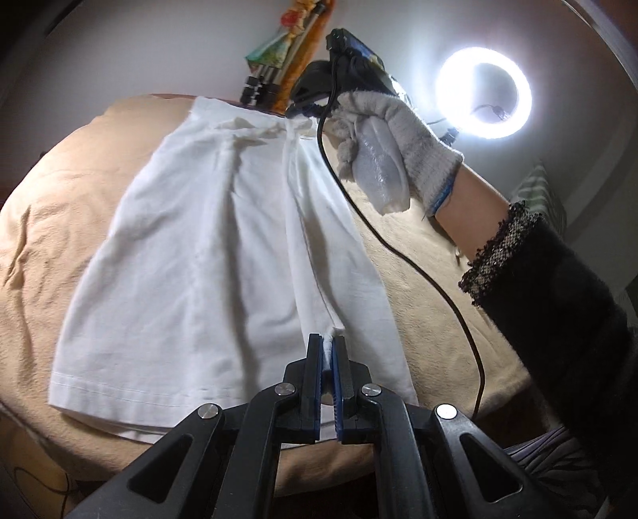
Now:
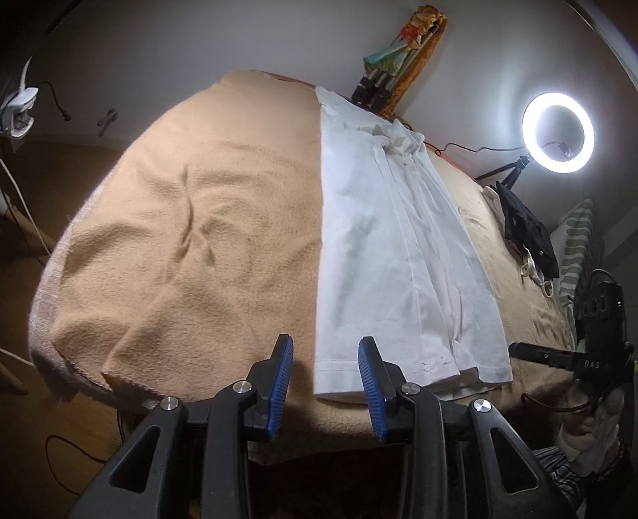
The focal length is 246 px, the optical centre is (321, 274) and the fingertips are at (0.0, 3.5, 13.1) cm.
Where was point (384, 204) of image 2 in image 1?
[195, 198]
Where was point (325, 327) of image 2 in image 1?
[60, 341]
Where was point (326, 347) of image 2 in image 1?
[56, 360]
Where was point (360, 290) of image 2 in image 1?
[111, 300]
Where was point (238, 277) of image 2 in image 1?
[32, 297]
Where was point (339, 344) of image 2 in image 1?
[66, 359]
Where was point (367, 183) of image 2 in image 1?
[182, 178]
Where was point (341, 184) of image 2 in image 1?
[141, 186]
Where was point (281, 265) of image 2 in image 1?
[61, 282]
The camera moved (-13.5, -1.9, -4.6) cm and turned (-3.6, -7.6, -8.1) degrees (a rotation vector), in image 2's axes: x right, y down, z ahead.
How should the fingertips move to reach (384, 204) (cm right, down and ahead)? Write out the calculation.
In image 1: (195, 198)
Lens distortion: too large to triangulate
Depth ≈ 24.5 cm
Right of the camera ≈ 6.6 cm
Down from the camera ≈ -7.3 cm
Offset = (right, down, depth) − fingertips = (6.6, -7.3, 24.5) − (0.0, 3.5, 13.1) = (6.6, -10.8, 11.4) cm
Between the fingers? no
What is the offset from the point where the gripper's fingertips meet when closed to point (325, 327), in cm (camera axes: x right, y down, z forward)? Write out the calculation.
In image 1: (60, 341)
Lens distortion: too large to triangulate
Depth ≈ 13.9 cm
Right of the camera = (x − centre x) × depth ÷ focal length = (325 − 321) × 13.9 ÷ 246 = 0.2 cm
Down from the camera = (y − centre y) × depth ÷ focal length = (327 − 274) × 13.9 ÷ 246 = 3.0 cm
Offset = (right, down, depth) − fingertips = (0.2, 3.0, 13.9) − (0.0, 3.5, 13.1) = (0.2, -0.5, 0.8) cm
Between the fingers? maybe
